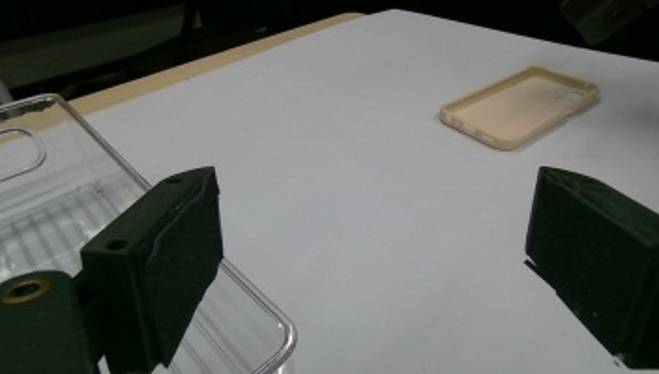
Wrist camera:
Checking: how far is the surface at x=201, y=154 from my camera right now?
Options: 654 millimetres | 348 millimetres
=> 348 millimetres
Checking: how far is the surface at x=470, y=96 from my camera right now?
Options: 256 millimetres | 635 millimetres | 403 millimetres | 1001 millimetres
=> 403 millimetres
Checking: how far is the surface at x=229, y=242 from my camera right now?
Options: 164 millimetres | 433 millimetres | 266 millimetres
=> 266 millimetres
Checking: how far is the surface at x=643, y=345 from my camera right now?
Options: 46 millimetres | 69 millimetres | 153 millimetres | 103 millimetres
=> 69 millimetres
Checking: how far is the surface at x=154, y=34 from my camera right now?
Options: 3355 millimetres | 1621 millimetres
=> 1621 millimetres
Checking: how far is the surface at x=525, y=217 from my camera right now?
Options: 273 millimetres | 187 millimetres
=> 273 millimetres
